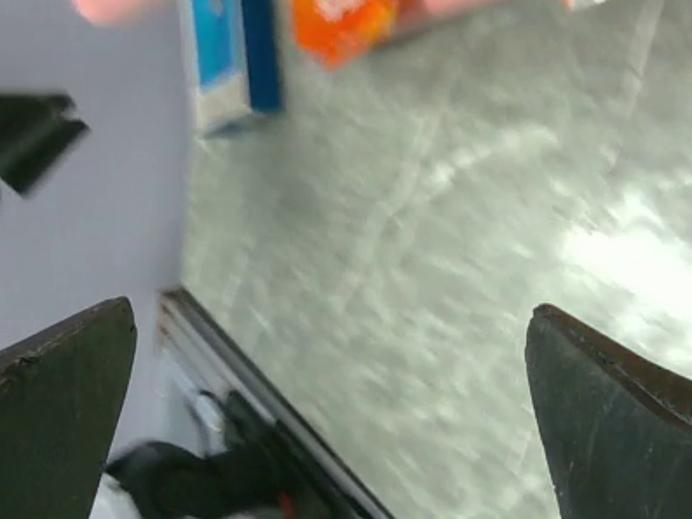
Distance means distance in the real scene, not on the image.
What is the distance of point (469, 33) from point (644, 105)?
126 mm

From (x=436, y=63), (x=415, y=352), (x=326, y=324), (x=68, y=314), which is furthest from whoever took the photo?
(x=68, y=314)

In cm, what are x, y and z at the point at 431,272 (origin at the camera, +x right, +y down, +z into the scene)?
(5.8, 0.9, 46.4)

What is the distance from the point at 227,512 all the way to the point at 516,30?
455 millimetres

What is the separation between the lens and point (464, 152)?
1.402 ft

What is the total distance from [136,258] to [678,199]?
640mm

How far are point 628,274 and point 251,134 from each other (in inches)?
15.81

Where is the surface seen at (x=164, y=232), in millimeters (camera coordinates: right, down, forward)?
(-216, -33, 818)

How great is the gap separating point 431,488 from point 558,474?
0.380m

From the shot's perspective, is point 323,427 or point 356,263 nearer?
point 356,263

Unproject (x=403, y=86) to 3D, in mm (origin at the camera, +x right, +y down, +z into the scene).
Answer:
(39, -119, 466)

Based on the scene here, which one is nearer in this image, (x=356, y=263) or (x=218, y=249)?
(x=356, y=263)

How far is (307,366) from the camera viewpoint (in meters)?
0.607

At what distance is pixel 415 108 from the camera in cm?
45.8

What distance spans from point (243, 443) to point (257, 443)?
0.044 ft

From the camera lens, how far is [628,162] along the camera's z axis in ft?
1.109

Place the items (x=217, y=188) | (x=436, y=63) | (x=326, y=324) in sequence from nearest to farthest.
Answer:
1. (x=436, y=63)
2. (x=326, y=324)
3. (x=217, y=188)

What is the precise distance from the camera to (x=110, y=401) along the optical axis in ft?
0.453

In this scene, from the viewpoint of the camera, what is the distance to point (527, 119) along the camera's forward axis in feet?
1.262

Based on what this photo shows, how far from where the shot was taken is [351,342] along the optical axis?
547 mm

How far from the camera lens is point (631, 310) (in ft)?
1.132

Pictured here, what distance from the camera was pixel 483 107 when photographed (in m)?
0.410
